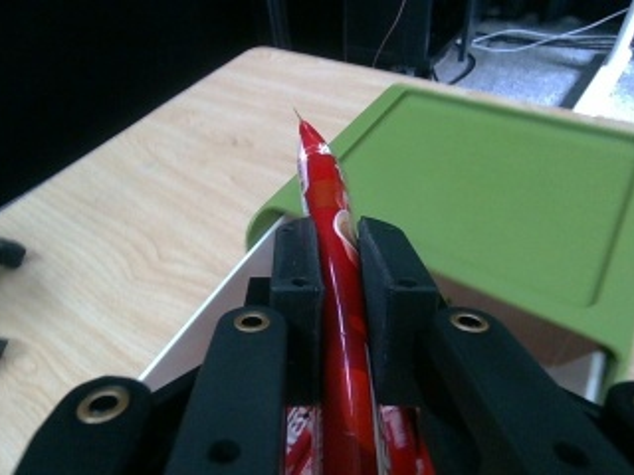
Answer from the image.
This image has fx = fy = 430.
proximity winner the green lid located at <506, 187> vs the red snack packet located at <329, 208>: The red snack packet
estimated depth of the spot at pixel <385, 56>: 155.8 cm
camera-to-spot at pixel <151, 72> distance: 107.6 cm
Euclidean the spot at pixel <270, 141>–the red snack packet located at <329, 208>: 34.8 cm
how much farther the spot at pixel <270, 141> is than the spot at pixel <559, 226>: 27.8 cm
further back: the spot at pixel <256, 190> or the spot at pixel <317, 84>: The spot at pixel <317, 84>
the spot at pixel <8, 309> distance from viewpoint: 32.7 cm
